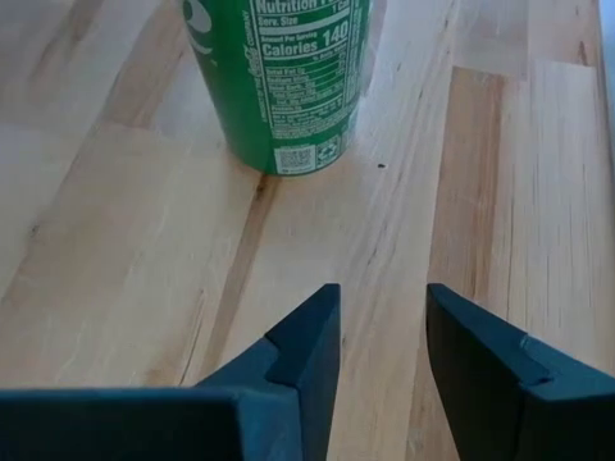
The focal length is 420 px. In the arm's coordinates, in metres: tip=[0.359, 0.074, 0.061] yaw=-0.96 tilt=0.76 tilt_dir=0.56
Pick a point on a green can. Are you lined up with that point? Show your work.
Green can: pixel (278, 77)
Going straight down, the gripper lands at: (362, 340)
Offset right in the picture: about -0.034 m
Offset up in the picture: about 0.072 m
Picture right, in the arm's axes = (cos(yaw), sin(yaw)) = (cos(-0.96), sin(-0.96)) = (0.574, -0.819)
Picture up, in the arm's axes = (-sin(yaw), cos(yaw)) = (0.819, 0.574)
Move = offset right * picture right + offset up * picture up = -0.034 * (0.574, -0.819) + 0.072 * (0.819, 0.574) = (0.039, 0.069) m
New position = tip + move = (0.359, 0.074) + (0.039, 0.069) = (0.398, 0.143) m
Distance to move = sqrt(0.039^2 + 0.069^2) = 0.079 m
Lined up (within 0.02 m)? 0.079 >= 0.02, so no
